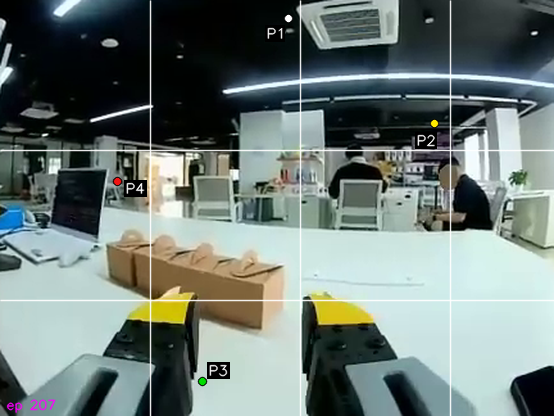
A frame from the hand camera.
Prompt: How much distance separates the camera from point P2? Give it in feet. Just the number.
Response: 16.1

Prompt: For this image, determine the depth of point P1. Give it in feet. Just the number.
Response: 8.1

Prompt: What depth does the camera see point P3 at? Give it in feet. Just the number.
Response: 0.9

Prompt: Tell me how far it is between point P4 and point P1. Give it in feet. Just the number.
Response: 13.8

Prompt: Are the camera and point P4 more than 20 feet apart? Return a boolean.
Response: False

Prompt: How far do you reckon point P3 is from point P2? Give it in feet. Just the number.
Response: 20.1

